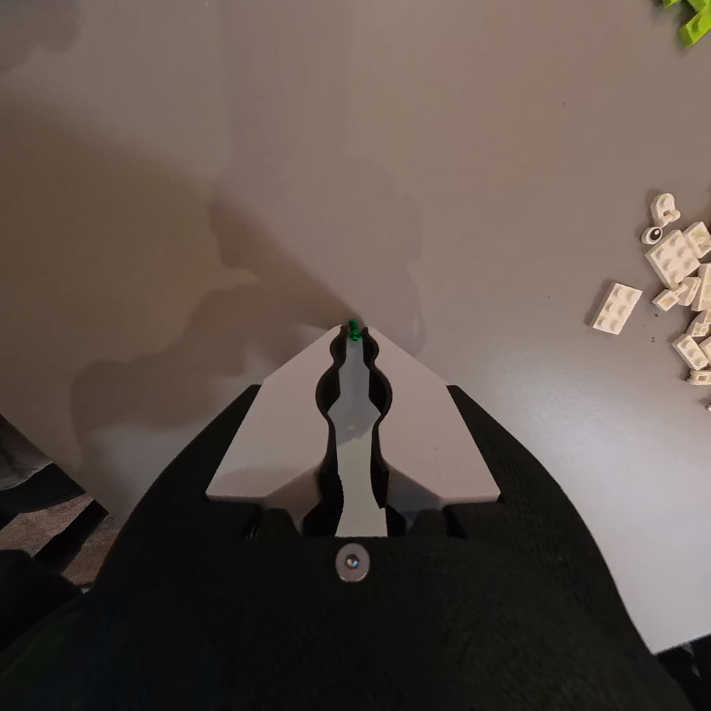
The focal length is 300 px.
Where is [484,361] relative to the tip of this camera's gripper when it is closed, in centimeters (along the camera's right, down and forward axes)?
(7.2, 1.7, 1.2)

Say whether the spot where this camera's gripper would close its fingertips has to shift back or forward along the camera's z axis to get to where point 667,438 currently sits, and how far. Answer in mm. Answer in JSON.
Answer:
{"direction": "forward", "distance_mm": 34}

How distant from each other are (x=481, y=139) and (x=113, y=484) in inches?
10.49

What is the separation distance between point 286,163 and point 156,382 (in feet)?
0.416

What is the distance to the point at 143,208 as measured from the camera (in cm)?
13.2

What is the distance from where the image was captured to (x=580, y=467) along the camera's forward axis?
191 millimetres

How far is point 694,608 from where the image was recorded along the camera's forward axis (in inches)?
9.59

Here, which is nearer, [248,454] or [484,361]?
[248,454]

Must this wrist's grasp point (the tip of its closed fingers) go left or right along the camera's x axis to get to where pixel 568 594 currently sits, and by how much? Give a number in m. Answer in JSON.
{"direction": "right", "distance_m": 0.036}

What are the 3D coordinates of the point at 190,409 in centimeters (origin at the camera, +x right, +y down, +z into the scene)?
(-9.1, 3.0, 16.5)

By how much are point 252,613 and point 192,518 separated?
0.96 inches

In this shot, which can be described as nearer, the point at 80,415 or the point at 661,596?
the point at 80,415

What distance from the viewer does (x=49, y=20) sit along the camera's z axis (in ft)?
0.362

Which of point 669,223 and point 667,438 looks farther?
point 667,438

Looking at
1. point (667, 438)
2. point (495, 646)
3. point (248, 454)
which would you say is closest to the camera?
point (495, 646)

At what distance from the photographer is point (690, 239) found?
0.144 meters

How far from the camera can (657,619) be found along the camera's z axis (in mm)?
246

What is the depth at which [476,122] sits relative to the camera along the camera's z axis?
12.8 cm

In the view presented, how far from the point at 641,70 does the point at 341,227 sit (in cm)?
14.1

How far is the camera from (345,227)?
0.139m

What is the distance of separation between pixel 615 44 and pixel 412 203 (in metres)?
0.099

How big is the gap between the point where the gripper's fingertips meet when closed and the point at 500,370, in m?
0.086

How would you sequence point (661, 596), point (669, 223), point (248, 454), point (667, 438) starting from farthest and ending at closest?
point (661, 596)
point (667, 438)
point (669, 223)
point (248, 454)

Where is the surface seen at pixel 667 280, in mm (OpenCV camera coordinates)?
(158, -38, 152)

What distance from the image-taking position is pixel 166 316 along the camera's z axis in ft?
0.485

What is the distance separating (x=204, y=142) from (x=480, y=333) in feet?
0.510

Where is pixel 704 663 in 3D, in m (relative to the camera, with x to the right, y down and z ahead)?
(1.304, 1.152, 1.115)
